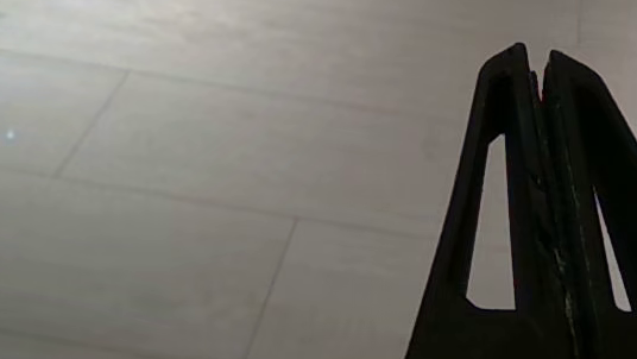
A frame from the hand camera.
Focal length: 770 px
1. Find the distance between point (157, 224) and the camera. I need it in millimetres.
about 938 millimetres
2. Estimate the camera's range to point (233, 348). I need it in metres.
about 0.829 metres
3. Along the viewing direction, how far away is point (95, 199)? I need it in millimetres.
about 968 millimetres
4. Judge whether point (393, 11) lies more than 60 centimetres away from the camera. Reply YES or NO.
YES
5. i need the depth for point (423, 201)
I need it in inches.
about 36.6 inches
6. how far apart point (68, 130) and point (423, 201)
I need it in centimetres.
about 45.6 centimetres
